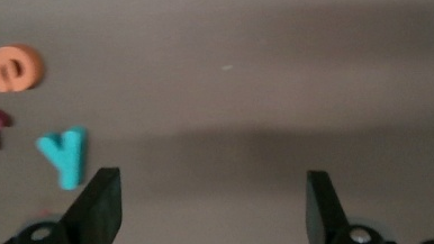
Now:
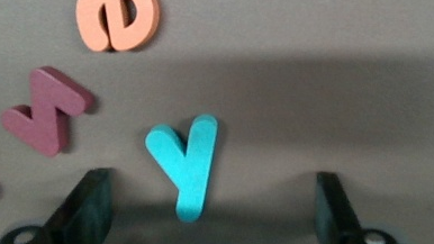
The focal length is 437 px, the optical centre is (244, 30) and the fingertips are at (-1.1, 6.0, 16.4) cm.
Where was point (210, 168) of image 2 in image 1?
[79, 157]
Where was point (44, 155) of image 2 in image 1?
out of view
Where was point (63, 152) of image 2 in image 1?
out of view
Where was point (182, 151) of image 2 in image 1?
[59, 148]
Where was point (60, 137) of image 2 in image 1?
out of view
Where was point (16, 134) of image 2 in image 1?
out of view
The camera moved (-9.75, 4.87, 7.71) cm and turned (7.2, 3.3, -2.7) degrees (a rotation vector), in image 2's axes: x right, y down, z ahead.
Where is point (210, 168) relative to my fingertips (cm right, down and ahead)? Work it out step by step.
In image 1: (79, 157)
Lens distortion: small
Without the rotation = (79, 157) rotated by (-7.2, -3.3, 2.7) degrees = (34, 214)
Shift in x = 34 − 210 = -176 px
Pixels from centre = 34 − 244 = -210 px
Depth = (focal length × move right − pixels from centre × move ahead) ÷ shift = (437 × (-9.75) − (-210) × 7.71) ÷ (-176) = (-4260.75 − (-1619.1)) ÷ (-176) = -2641.65 ÷ (-176) = 15.0 cm
Right of the camera = (x − centre x) × depth ÷ focal length = (210 − 244) × 15.0 ÷ 437 = -1.2 cm
Down from the camera = (y − centre y) × depth ÷ focal length = (168 − 30) × 15.0 ÷ 437 = 4.7 cm
From the fingertips = (right, down, depth) − fingertips = (-1.2, 4.7, 15.0) − (-1.1, 6.0, 16.4) = (-0.1, -1.3, -1.4) cm
Would closing now pinch that exact spot? maybe
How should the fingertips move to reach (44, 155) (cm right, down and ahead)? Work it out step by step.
In image 1: out of view, so can't triangulate
Depth by eye ≈ 15.1 cm
Right of the camera = (x − centre x) × depth ÷ focal length = (44 − 244) × 15.1 ÷ 437 = -6.9 cm
Down from the camera = (y − centre y) × depth ÷ focal length = (155 − 30) × 15.1 ÷ 437 = 4.3 cm
From the fingertips = (right, down, depth) − fingertips = (-6.9, 4.3, 15.1) − (-1.1, 6.0, 16.4) = (-5.8, -1.7, -1.3) cm
Would closing now pinch that exact spot? no
